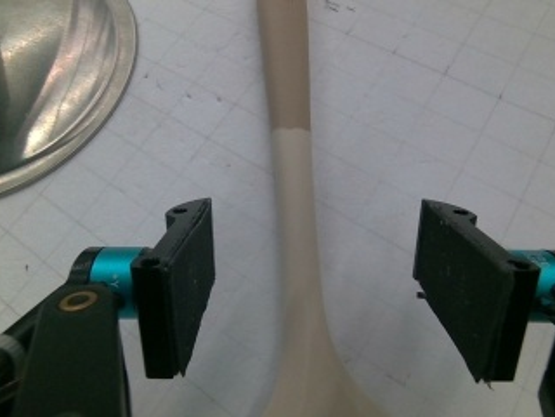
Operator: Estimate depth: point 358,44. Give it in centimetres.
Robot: 17.3 centimetres
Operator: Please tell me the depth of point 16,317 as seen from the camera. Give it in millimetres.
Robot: 143 millimetres
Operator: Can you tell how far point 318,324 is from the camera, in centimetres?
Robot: 13.0 centimetres
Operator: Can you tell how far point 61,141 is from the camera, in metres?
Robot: 0.166 metres
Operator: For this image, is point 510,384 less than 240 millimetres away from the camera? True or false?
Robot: true
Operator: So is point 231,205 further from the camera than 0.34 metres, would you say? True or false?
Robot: false
